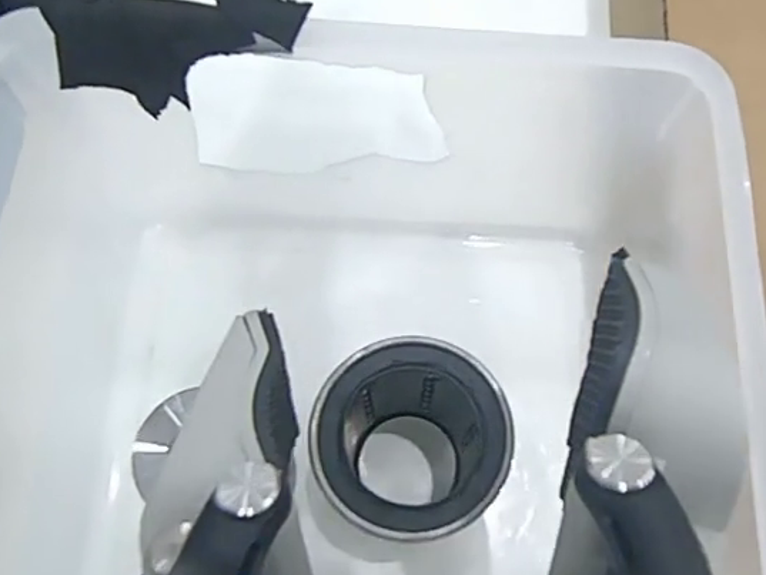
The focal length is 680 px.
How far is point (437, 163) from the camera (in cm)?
22.6
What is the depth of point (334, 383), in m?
0.176
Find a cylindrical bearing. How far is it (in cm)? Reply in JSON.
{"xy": [420, 387], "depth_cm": 19.3}
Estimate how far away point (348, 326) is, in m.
0.254
